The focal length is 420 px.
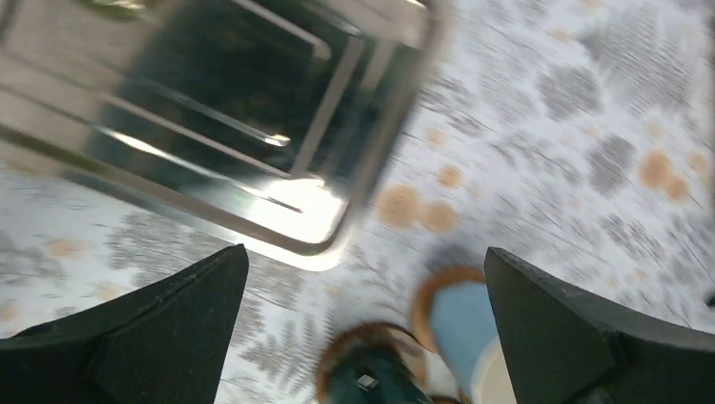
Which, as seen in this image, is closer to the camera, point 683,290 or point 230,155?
point 230,155

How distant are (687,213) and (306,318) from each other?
0.434 meters

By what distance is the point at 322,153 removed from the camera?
34.5 centimetres

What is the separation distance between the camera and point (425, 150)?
366mm

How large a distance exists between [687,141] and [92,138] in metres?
0.563

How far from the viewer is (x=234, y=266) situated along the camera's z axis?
0.452 feet

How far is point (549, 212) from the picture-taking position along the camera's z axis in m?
0.407

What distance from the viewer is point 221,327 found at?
0.415 ft

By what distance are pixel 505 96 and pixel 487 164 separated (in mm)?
63

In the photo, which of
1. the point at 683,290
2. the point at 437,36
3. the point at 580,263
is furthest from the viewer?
the point at 683,290

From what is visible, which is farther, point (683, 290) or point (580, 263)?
point (683, 290)

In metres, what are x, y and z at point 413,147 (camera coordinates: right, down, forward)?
(0.049, -0.048, 0.363)

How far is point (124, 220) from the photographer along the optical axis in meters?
0.322

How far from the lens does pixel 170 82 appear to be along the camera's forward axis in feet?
1.018

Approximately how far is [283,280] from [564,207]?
0.285 meters

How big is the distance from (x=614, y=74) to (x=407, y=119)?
0.718 feet

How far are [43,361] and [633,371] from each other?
9.0cm

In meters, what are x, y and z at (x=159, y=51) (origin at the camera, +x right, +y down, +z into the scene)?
(-0.144, -0.110, 0.305)

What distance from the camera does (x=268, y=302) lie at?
36.1cm

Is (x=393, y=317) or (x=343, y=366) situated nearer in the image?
(x=343, y=366)

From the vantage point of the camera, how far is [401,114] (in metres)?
0.353

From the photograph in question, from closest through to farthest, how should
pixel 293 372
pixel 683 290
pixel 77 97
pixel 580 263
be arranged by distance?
pixel 77 97, pixel 293 372, pixel 580 263, pixel 683 290

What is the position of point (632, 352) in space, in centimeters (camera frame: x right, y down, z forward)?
(4.5, 2.5, 6.6)
